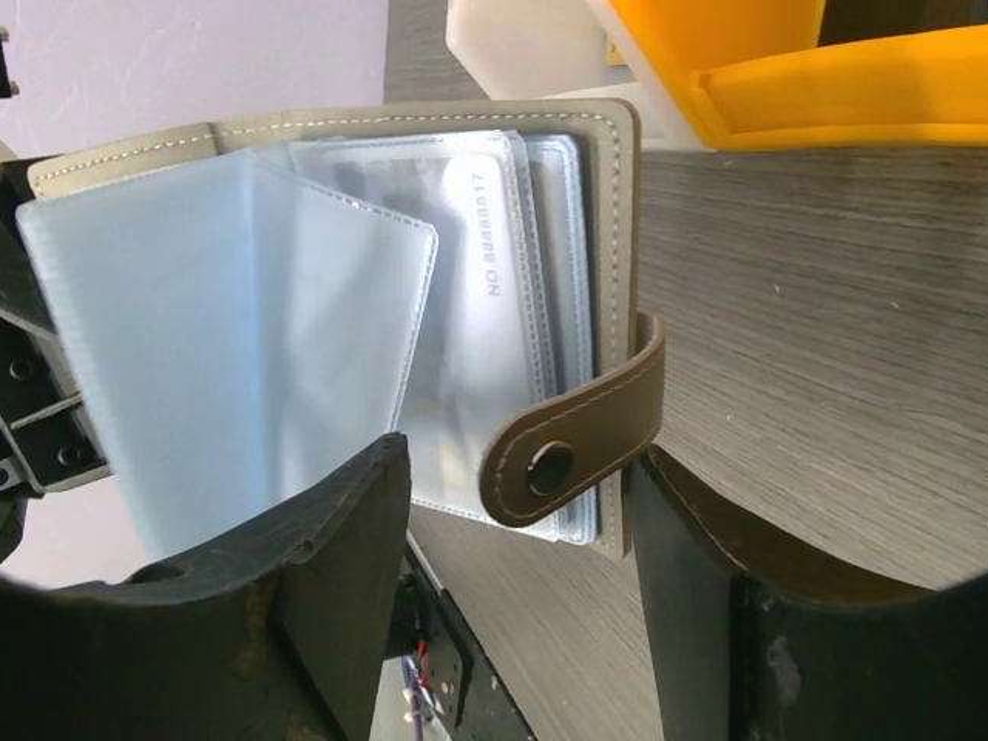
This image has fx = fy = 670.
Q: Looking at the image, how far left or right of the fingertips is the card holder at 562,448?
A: right: 0.8 cm
